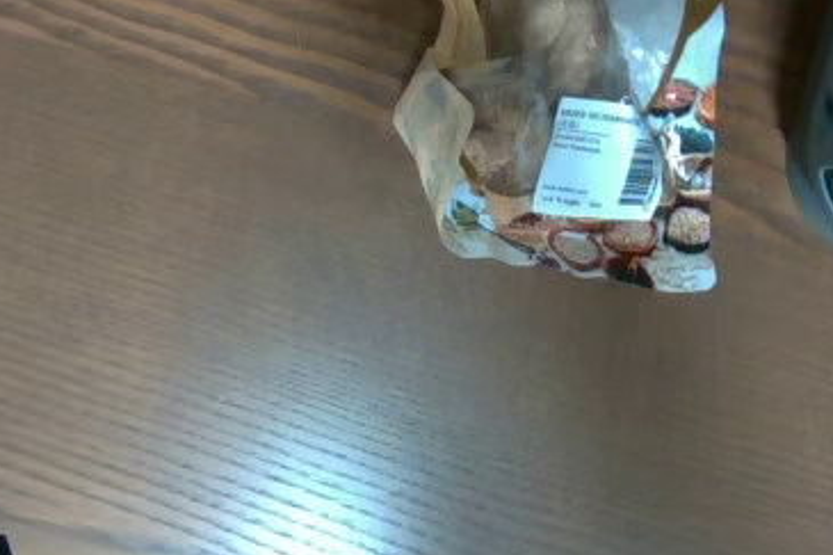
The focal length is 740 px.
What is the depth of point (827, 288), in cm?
28.4
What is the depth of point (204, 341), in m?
0.30
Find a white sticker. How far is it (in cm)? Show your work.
Position in the image: (601, 165)
Endpoints: (594, 217), (607, 101)
Apparent size = √((607 − 594)² + (217 − 101)²) = 117 px
Real size ≈ 4.0 cm
Distance = focal length × real size / apparent size = 740 × 4.0 / 117 = 25.3 cm
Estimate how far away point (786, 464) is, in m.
0.29
